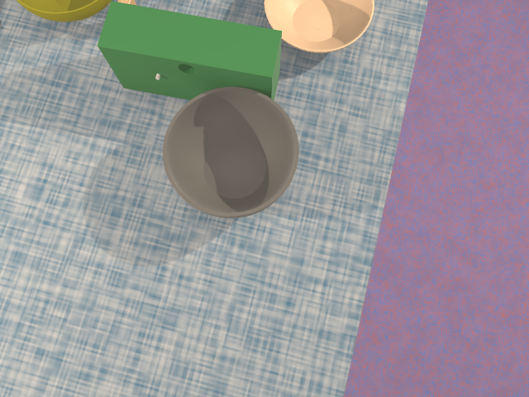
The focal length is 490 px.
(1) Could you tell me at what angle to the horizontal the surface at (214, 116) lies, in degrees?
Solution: 62°
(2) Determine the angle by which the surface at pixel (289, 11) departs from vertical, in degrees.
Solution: 55°
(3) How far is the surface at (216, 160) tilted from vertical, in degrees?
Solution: 90°
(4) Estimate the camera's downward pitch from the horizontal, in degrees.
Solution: 76°
